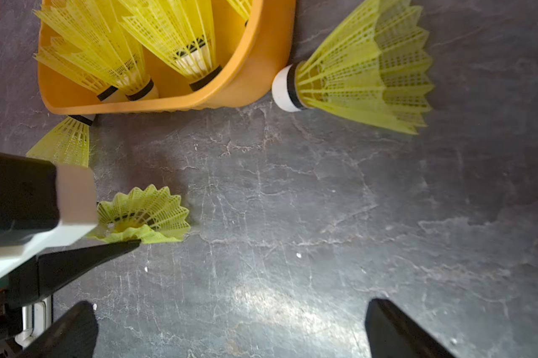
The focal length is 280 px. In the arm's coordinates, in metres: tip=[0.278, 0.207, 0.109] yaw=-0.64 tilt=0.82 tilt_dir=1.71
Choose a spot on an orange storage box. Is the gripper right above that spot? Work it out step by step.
Orange storage box: pixel (253, 49)
Going straight down, the gripper lands at: (327, 258)
Gap right in the image ≈ -0.015 m
Gap up in the image ≈ 0.104 m
Image right, in the arm's axes = (cos(yaw), sin(yaw)) = (cos(-0.64), sin(-0.64)) = (0.802, -0.597)
Image up, in the arm's axes = (-sin(yaw), cos(yaw)) = (0.597, 0.802)
Move = gap right × image right + gap up × image up = -0.015 × (0.802, -0.597) + 0.104 × (0.597, 0.802) = (0.050, 0.092) m
Target = tip + move = (0.278, 0.207) + (0.050, 0.092) = (0.328, 0.299) m
Distance to move = √(0.050² + 0.092²) = 0.105 m
Lined up (within 0.02 m)? 0.105 ≥ 0.02, so no
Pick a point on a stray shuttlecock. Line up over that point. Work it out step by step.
Stray shuttlecock: pixel (62, 147)
Going straight down, the gripper lands at: (327, 258)
Gap right in the image ≈ -0.261 m
Gap up in the image ≈ 0.075 m
Image right, in the arm's axes = (cos(yaw), sin(yaw)) = (cos(-0.64), sin(-0.64)) = (0.802, -0.597)
Image up, in the arm's axes = (-sin(yaw), cos(yaw)) = (0.597, 0.802)
Move = gap right × image right + gap up × image up = -0.261 × (0.802, -0.597) + 0.075 × (0.597, 0.802) = (-0.165, 0.216) m
Target = tip + move = (0.278, 0.207) + (-0.165, 0.216) = (0.113, 0.423) m
Distance to move = √((-0.165)² + 0.216²) = 0.272 m
Lined up to begin with (within 0.02 m)? 0.272 ≥ 0.02, so no
